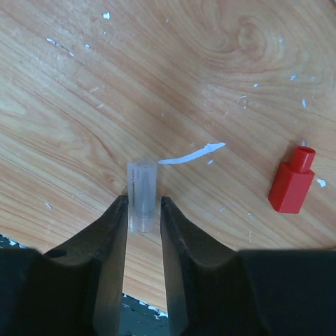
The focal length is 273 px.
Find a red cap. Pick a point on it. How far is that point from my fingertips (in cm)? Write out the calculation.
Where the fingertips would meet: at (134, 202), depth: about 14.9 cm
Red cap: at (291, 183), depth: about 13.1 cm
Forward = object depth - fingertip depth = 13.1 - 14.9 = -1.8 cm
Right of the fingertips: about 7.7 cm
Down from the fingertips: about -1.1 cm
Straight-line distance = sqrt(forward^2 + right^2 + down^2) = sqrt((-1.8)^2 + 7.7^2 + (-1.1)^2) = 8.0 cm
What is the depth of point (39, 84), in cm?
12.4
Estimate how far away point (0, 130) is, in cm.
13.5
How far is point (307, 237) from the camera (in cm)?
16.0
